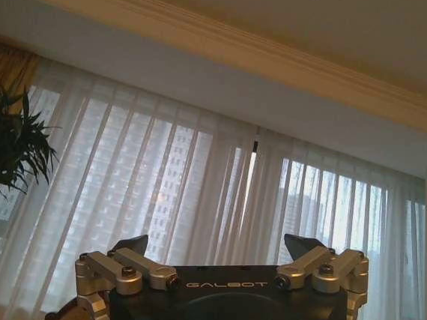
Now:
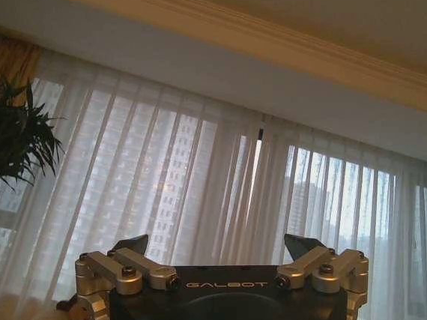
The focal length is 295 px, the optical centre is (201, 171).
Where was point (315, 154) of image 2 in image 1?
[308, 167]
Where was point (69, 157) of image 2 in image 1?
[64, 163]
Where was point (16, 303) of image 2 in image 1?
[3, 314]
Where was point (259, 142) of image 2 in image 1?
[254, 154]
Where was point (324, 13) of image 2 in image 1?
[319, 31]
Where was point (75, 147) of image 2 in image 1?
[70, 154]
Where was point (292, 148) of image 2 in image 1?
[286, 160]
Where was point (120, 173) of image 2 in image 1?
[114, 181]
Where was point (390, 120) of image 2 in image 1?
[382, 136]
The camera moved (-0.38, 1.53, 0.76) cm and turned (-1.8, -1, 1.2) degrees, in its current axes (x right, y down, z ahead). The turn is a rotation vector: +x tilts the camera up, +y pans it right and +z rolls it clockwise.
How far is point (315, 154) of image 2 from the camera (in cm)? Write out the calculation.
In image 1: (308, 167)
Lens distortion: small
Without the rotation = (308, 167) rotated by (1.8, 1, -1.2) degrees = (314, 155)
Parallax in x = 314 - 315 = -1 px, too small to triangulate
Depth by eye ~ 270.0 cm
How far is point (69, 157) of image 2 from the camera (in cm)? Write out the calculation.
In image 1: (64, 163)
Lens distortion: small
Without the rotation = (64, 163) rotated by (1.8, 1, -1.2) degrees = (70, 157)
Parallax in x = 70 - 69 = 1 px, too small to triangulate
Depth by eye ~ 228.1 cm
